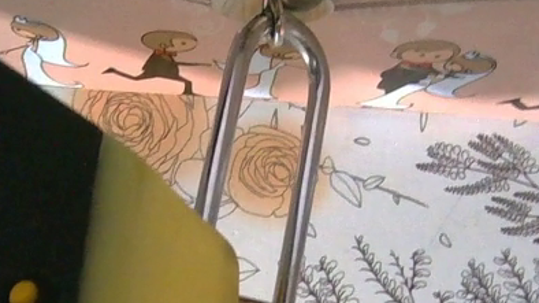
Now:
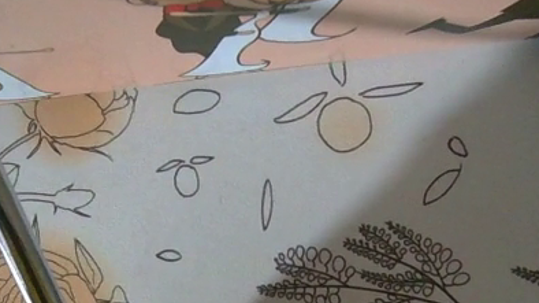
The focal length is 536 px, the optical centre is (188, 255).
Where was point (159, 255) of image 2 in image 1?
[356, 140]
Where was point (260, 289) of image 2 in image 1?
[417, 166]
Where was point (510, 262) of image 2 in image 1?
out of view
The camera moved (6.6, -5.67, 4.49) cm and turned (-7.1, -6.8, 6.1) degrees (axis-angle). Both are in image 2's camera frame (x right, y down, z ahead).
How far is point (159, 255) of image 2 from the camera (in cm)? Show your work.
In image 1: (356, 140)
Lens distortion: small
Without the rotation = (356, 140) rotated by (7.1, 6.8, -6.1) degrees = (419, 39)
Shift in x = 419 - 159 = 260 px
Pixels from centre = 419 - 188 = 231 px
Depth = (focal length · move right - pixels from centre · move ahead) / shift = (536 · 6.6 - 231 · 4.49) / 260 = (3537.6 - 1037.19) / 260 = 2500.41 / 260 = 9.6 cm
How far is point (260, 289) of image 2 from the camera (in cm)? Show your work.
In image 1: (417, 166)
Lens distortion: small
Without the rotation = (417, 166) rotated by (7.1, 6.8, -6.1) degrees = (490, 58)
Shift in y = 58 - 289 = -231 px
Pixels from centre = 58 - 255 = -197 px
Depth = (focal length · move down - pixels from centre · move ahead) / shift = (536 · (-5.67) - (-197) · 4.49) / (-231) = (-3039.12 - (-884.53)) / (-231) = -2154.59 / (-231) = 9.3 cm
